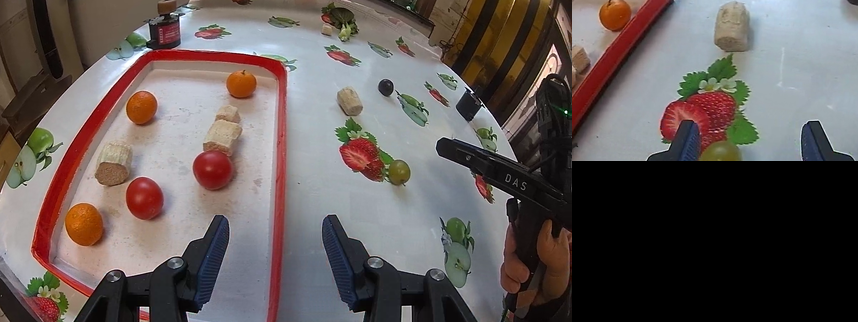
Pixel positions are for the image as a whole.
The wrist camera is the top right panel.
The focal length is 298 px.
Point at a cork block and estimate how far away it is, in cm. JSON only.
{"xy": [732, 27], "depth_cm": 23.0}
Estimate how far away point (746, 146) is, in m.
0.19
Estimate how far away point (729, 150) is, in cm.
16.8
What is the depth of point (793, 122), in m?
0.19
